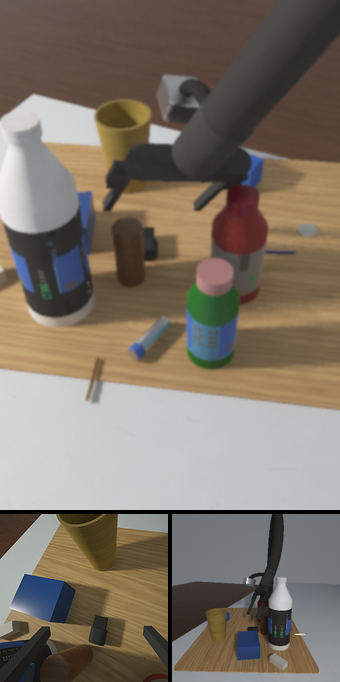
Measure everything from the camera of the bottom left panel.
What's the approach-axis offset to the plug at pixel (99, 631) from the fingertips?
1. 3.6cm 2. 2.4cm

1

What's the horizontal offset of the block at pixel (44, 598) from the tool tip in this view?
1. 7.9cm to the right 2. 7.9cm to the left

2

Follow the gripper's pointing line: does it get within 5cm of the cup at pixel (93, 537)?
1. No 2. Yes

1

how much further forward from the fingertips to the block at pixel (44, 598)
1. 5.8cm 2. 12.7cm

1

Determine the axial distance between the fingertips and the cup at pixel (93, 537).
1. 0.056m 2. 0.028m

2

